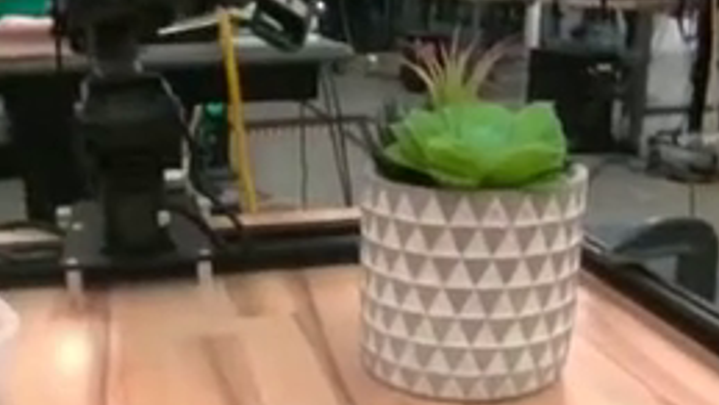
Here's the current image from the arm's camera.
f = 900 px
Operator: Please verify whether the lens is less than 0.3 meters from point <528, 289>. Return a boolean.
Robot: False
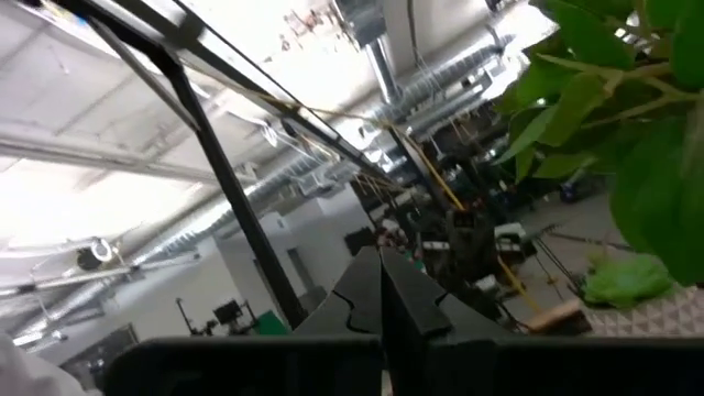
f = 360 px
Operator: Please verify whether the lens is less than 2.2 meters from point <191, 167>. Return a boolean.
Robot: False
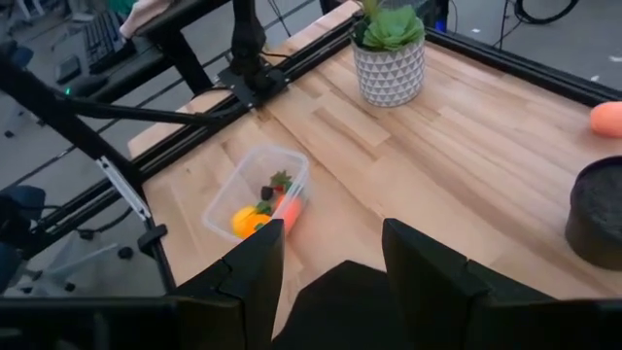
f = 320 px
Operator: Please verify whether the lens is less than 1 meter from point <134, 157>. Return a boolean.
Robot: True
